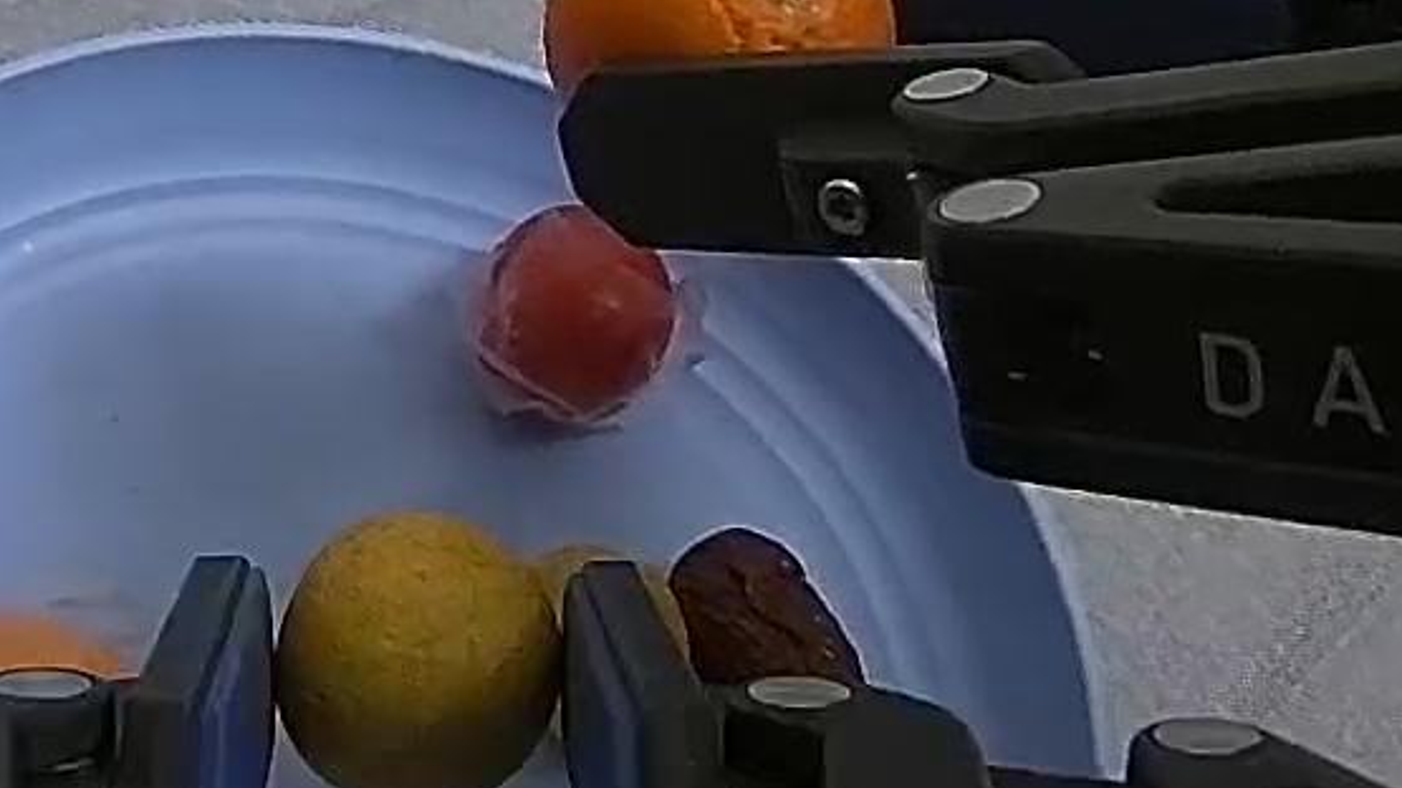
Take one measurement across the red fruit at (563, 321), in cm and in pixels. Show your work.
Actual size ≈ 2.8 cm
Edge pixels: (485, 269), (651, 379)
Apparent size = sqrt((651 - 485)^2 + (379 - 269)^2) = 199 px
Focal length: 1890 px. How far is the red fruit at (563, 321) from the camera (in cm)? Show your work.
Distance from the camera = focal length * actual size / apparent size = 1890 * 2.8 / 199 = 26.6 cm
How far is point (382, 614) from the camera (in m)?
0.138
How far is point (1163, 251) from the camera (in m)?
0.111
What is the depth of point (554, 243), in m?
0.265
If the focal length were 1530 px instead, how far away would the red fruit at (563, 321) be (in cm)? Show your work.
Distance from the camera = focal length * actual size / apparent size = 1530 * 2.8 / 199 = 21.5 cm
